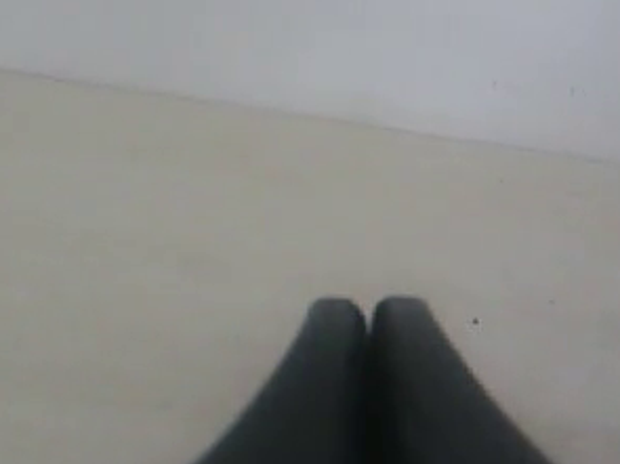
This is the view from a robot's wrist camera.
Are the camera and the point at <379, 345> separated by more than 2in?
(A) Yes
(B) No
(A)
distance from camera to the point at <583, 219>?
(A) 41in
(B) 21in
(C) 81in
(B)
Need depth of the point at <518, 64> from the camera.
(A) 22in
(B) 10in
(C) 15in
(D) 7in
(A)
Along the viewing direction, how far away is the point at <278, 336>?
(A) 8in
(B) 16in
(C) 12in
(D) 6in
(B)
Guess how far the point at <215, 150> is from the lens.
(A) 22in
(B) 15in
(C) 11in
(A)
